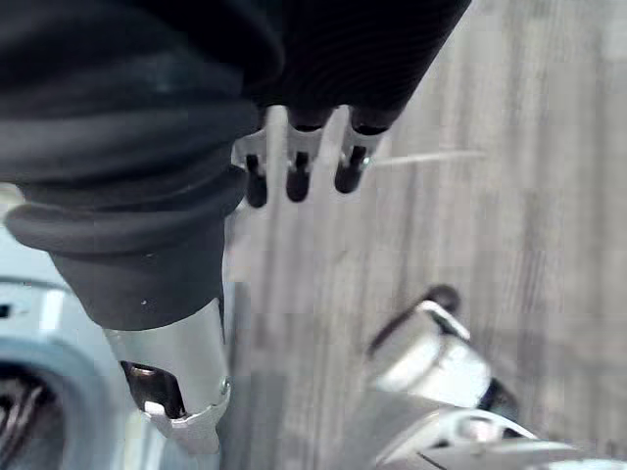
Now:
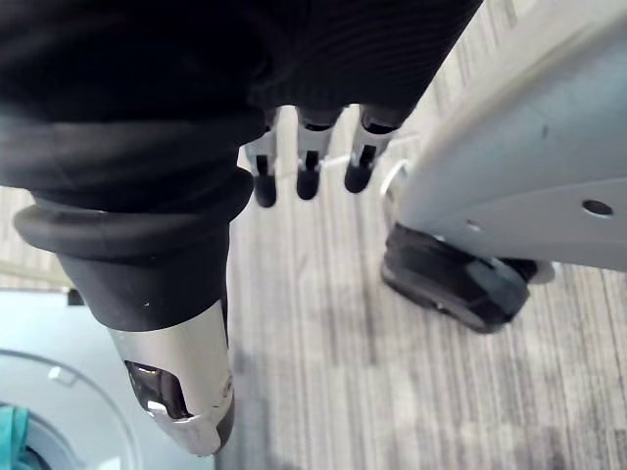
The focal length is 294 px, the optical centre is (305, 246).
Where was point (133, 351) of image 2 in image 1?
on the gripper
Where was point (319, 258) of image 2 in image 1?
[359, 250]
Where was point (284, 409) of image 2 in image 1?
[296, 385]
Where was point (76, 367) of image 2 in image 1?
hidden
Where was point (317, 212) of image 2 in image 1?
[365, 206]
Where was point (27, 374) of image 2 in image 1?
hidden
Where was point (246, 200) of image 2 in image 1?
on the gripper
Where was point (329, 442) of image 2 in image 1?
[339, 422]
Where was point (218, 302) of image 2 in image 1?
on the gripper
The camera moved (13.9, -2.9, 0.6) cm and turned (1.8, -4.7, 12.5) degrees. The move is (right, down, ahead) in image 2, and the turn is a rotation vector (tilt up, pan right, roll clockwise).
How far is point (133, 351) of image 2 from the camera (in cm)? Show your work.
Same point in image 1: it moves with the camera, so can't triangulate
Estimated depth ~ 7.2 cm
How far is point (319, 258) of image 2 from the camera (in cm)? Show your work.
Same point in image 1: (359, 250)
Lens distortion: small
Without the rotation = (359, 250) rotated by (-1.8, 4.7, -12.5) degrees = (385, 245)
Shift in x = 385 - 319 = 66 px
Pixels from centre = 385 - 305 = 80 px
Depth = (focal length * move right - pixels from centre * move ahead) / shift = (294 * 13.9 - 80 * 0.6) / 66 = (4086.6 - 48) / 66 = 4038.6 / 66 = 61.2 cm
